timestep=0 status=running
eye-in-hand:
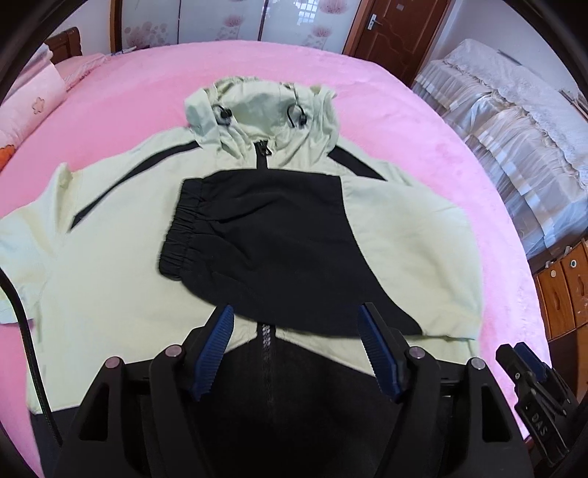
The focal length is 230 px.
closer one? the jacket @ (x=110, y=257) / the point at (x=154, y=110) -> the jacket @ (x=110, y=257)
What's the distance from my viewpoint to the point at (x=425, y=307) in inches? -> 8.1 in
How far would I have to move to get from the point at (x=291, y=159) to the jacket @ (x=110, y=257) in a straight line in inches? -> 9.6 in
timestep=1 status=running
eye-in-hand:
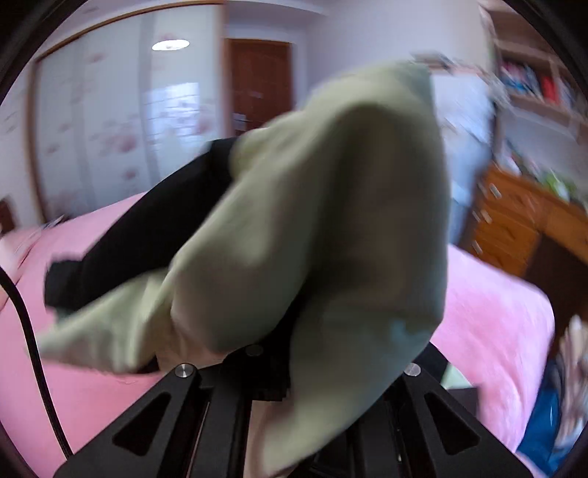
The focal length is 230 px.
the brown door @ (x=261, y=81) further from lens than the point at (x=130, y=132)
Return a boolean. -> true
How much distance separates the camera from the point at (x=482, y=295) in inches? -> 11.2 in
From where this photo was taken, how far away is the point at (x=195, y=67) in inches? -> 54.4 in
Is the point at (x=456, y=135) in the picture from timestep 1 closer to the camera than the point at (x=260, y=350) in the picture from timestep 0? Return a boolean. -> false
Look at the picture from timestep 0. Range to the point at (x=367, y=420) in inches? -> 5.6 in
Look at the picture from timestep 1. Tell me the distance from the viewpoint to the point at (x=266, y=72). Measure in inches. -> 85.2 in
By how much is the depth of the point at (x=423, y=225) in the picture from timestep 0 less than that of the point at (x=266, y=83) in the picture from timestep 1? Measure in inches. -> 78.2 in
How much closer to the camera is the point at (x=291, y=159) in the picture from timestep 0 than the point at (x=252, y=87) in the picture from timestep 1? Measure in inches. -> 75.3 in
